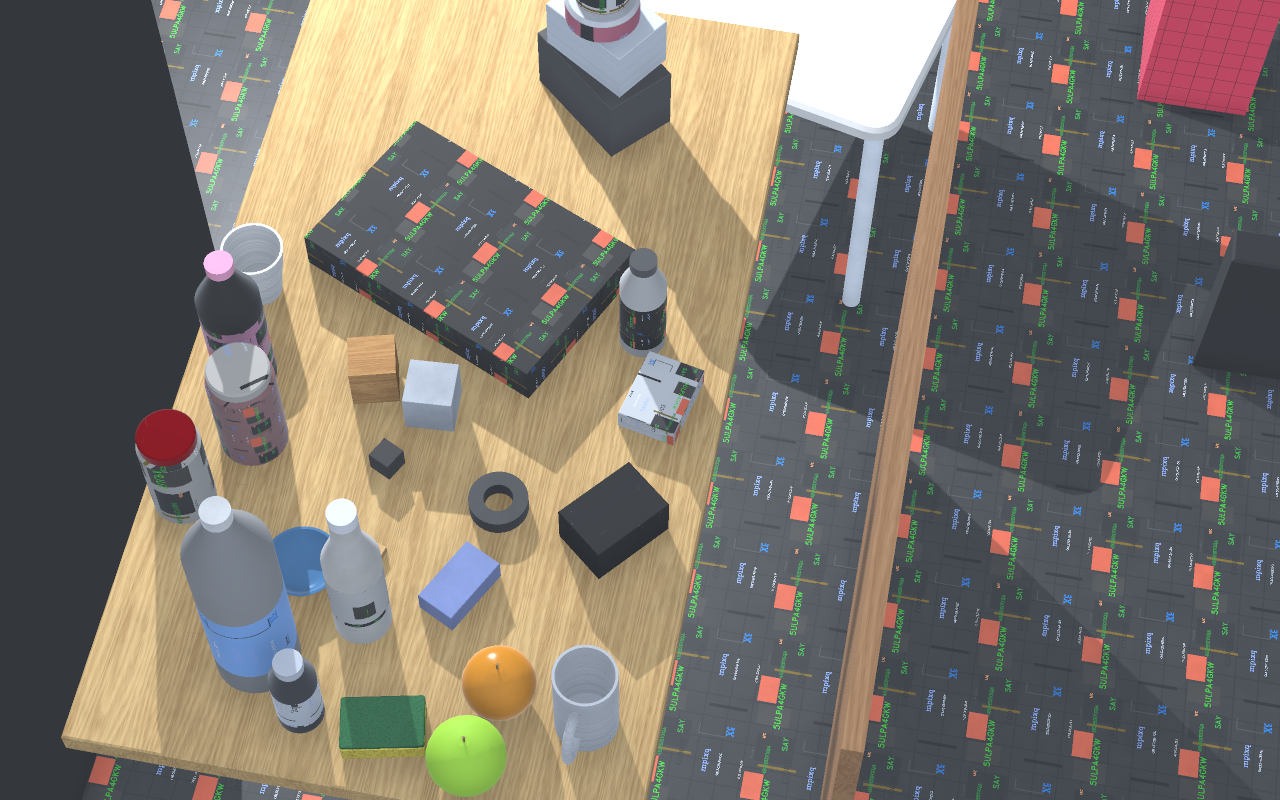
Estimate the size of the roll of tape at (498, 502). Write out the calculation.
Actual size ≈ 6.4 cm
Endpoints: (468, 502), (528, 502)
Size in pixels = 528 - 468 = 60 px
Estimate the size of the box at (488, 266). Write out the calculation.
Actual size ≈ 31.8 cm
Endpoints: (356, 184), (588, 328)
Size in pixels = √((588 - 356)² + (328 - 184)²) = 273 px
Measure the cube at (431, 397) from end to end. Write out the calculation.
Actual size ≈ 7.3 cm
Endpoints: (428, 428), (435, 362)
Size in pixels = √((435 - 428)² + (428 - 362)²) = 66 px
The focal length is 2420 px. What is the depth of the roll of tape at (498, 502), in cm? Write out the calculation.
Distance from the camera = focal length · actual size / size in pixels = 2420 · 6.4 / 60 = 258.1 cm
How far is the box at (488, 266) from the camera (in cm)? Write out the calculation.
Distance from the camera = focal length · actual size / size in pixels = 2420 · 31.8 / 273 = 281.9 cm
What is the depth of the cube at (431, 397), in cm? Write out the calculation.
Distance from the camera = focal length · actual size / size in pixels = 2420 · 7.3 / 66 = 267.7 cm
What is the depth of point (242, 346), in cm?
252.2
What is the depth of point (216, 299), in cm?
251.6
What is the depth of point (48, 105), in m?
2.825
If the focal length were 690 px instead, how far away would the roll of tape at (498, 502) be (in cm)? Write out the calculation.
Distance from the camera = focal length · actual size / size in pixels = 690 · 6.4 / 60 = 73.6 cm
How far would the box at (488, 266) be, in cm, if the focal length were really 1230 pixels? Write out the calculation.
Distance from the camera = focal length · actual size / size in pixels = 1230 · 31.8 / 273 = 143.3 cm
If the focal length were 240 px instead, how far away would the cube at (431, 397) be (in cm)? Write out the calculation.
Distance from the camera = focal length · actual size / size in pixels = 240 · 7.3 / 66 = 26.5 cm
